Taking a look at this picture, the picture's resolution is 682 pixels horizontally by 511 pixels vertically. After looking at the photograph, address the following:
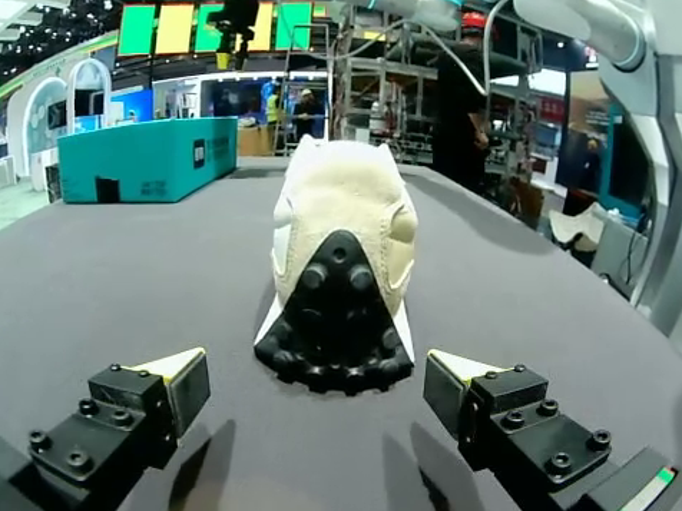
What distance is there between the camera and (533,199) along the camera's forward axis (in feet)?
9.657

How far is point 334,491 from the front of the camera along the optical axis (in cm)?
9.7

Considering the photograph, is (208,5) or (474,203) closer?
(474,203)

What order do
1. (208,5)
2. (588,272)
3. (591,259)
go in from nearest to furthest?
1. (588,272)
2. (591,259)
3. (208,5)

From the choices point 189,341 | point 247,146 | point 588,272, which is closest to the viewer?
point 189,341

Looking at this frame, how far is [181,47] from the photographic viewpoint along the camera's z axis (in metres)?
3.817

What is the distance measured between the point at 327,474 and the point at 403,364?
7.2 centimetres

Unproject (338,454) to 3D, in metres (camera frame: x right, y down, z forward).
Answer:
(0.000, 0.090, 0.115)

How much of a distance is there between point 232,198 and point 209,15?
1.449ft

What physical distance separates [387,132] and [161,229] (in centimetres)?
229.7

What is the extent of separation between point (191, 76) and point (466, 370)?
19.981ft

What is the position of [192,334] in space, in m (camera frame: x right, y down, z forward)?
(-0.097, 0.053, 0.179)

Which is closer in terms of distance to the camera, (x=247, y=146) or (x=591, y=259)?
(x=591, y=259)

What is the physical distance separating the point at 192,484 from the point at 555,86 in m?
5.247

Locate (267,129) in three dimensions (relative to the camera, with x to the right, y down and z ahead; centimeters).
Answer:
(-90.8, -156.1, 345.3)

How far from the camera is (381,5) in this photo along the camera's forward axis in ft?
1.871

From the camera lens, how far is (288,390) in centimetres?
14.9

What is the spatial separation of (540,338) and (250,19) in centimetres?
73.4

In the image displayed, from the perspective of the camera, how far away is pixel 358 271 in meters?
0.124

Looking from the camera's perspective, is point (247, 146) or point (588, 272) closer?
point (588, 272)

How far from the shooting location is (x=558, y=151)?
359.1 centimetres

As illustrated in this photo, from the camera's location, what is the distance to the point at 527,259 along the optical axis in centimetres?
33.0

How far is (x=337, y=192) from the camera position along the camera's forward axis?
0.427 ft
